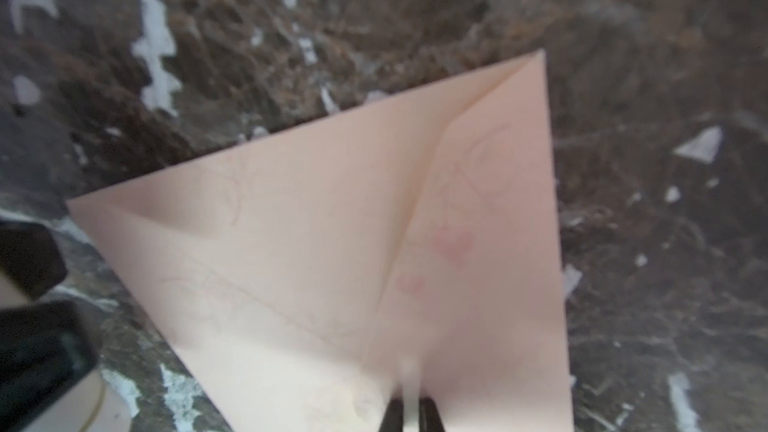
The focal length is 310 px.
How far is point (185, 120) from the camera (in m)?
0.07
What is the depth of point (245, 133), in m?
0.07
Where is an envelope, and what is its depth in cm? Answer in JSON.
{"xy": [322, 243], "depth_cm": 7.3}
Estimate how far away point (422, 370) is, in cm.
8.7
